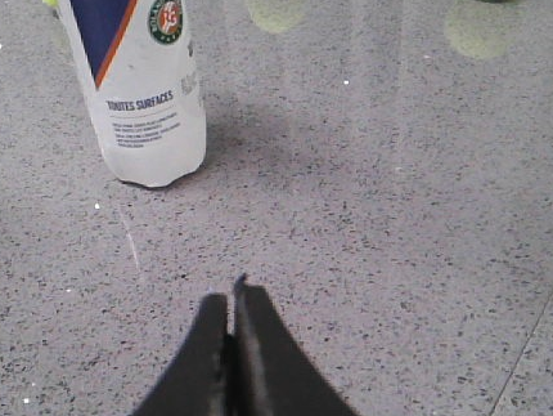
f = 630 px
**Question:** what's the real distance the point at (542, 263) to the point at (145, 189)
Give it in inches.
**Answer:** Around 8.9 in

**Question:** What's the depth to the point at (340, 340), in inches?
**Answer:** Around 11.8 in

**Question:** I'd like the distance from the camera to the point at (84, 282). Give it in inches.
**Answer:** Around 13.3 in

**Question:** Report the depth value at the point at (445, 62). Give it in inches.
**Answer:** Around 18.6 in

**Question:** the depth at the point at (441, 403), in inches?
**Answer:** Around 10.8 in

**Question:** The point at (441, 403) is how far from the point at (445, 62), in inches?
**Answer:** Around 10.9 in

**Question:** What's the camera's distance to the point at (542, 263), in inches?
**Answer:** Around 12.8 in

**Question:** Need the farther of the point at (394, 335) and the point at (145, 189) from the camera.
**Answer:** The point at (145, 189)

